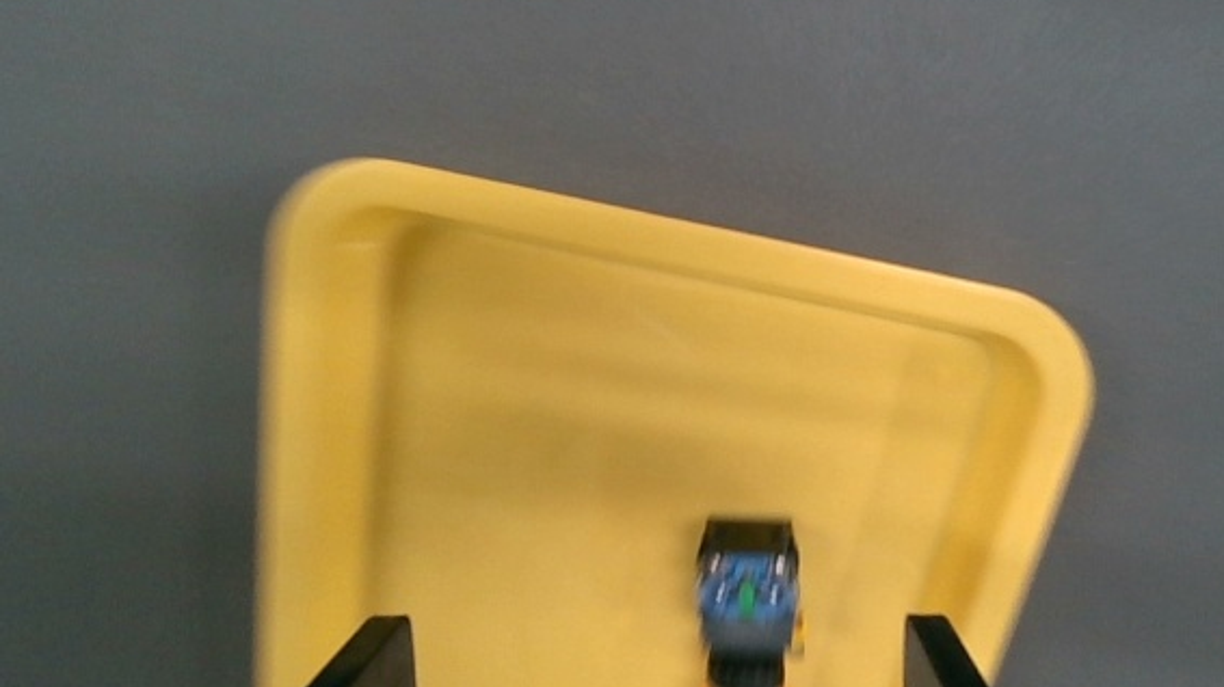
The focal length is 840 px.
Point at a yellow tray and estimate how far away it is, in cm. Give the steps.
Position in the image: (526, 381)
Edge pixels: (263, 490), (1004, 642)
Apparent size = √((1004 − 263)² + (642 − 490)²) = 756 px
Physical size ≈ 26.6 cm
Distance = focal length × physical size / apparent size = 840 × 26.6 / 756 = 29.6 cm
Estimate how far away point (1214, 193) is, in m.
0.268
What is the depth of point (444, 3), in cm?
27.1
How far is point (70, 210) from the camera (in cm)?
30.3
